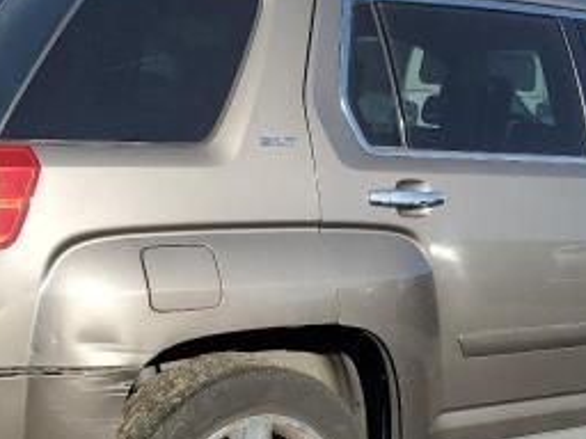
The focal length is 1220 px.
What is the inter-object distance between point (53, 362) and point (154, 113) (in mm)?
682

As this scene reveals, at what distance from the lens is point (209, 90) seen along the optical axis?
3.17 meters

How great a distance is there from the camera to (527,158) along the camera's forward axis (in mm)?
3729

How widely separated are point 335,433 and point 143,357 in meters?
0.65

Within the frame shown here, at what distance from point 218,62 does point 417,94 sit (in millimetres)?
669

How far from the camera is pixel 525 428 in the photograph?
3734mm

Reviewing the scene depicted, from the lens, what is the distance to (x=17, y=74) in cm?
292

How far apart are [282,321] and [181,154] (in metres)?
0.49

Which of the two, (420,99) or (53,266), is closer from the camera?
(53,266)

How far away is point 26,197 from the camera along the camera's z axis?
2796mm

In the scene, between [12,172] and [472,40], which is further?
[472,40]

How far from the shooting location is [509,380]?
3624 millimetres

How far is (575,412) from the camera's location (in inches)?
151

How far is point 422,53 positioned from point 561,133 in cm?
57

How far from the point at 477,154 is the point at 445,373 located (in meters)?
0.66

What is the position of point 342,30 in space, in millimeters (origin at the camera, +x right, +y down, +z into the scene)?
(137, -520, 3430)

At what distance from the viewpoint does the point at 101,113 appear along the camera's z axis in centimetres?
299

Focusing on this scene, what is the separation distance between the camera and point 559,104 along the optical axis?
3.90m

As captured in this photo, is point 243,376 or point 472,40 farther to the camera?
point 472,40

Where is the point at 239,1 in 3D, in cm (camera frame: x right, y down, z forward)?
(-14, -58, 329)

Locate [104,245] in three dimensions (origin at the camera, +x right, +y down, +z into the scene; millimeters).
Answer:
(-440, 62, 2866)
